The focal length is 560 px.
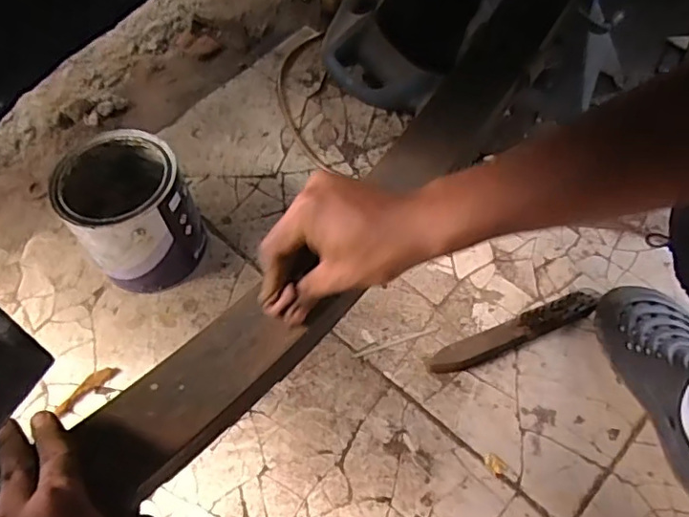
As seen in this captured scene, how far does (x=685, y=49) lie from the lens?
95.8 centimetres

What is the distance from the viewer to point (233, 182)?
0.853 metres

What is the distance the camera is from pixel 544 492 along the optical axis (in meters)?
0.604

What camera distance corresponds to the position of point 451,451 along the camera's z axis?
2.087ft

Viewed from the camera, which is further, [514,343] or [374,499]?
[514,343]

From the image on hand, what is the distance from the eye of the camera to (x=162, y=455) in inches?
14.17

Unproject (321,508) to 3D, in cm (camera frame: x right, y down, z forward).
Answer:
(-2.5, 27.8, 61.4)

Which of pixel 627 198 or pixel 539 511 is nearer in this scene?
pixel 627 198

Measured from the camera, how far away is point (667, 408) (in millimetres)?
582

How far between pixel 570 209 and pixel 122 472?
1.102 ft

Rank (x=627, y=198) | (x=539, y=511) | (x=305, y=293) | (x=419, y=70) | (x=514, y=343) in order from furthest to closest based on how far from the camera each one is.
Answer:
(x=419, y=70)
(x=514, y=343)
(x=539, y=511)
(x=305, y=293)
(x=627, y=198)

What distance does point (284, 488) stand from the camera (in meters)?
0.627

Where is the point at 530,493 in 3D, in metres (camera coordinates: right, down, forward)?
(0.204, 0.257, 0.604)

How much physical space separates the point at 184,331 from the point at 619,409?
1.776 ft

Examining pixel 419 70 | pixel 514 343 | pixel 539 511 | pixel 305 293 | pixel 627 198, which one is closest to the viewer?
pixel 627 198

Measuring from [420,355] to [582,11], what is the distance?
516mm

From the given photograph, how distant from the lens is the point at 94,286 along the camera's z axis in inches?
30.25

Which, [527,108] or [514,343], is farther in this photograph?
[527,108]

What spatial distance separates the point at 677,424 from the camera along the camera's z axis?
22.71 inches

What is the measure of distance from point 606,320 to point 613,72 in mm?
448

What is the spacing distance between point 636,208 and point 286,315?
25.7 centimetres

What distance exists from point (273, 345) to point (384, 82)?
0.587 meters

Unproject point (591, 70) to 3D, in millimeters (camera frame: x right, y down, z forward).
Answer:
(375, -285, 867)
